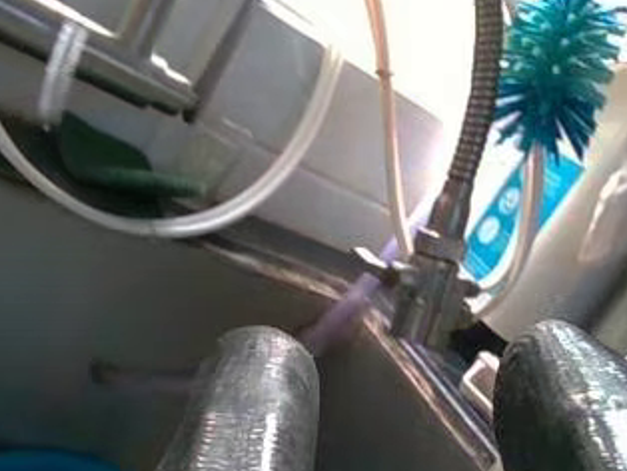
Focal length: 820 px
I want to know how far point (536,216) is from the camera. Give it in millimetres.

426 millimetres

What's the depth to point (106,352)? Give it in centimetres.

47.4 centimetres

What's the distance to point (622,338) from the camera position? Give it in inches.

18.5 inches

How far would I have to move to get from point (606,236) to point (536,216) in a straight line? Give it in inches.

3.0 inches

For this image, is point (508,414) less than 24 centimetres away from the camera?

Yep

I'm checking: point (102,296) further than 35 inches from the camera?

Nope

